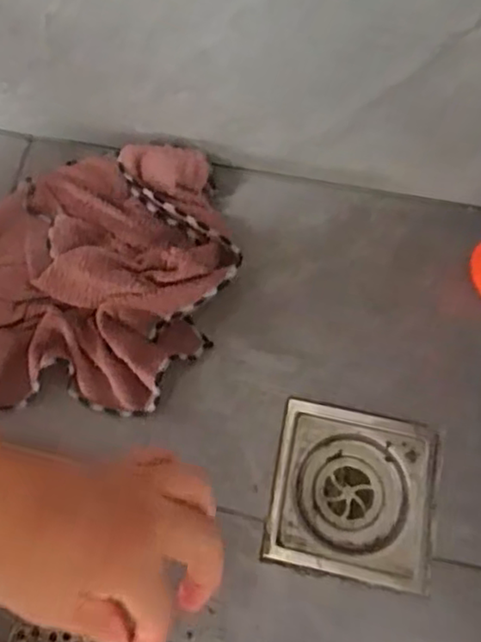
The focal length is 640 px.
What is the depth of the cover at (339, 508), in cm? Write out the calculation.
Edges: (370, 414), (343, 578)
True span ≈ 10.5 cm
Apparent span = √((370 - 343)² + (578 - 414)²) = 166 px
Depth = focal length · true span / apparent span = 640 · 10.5 / 166 = 40.5 cm
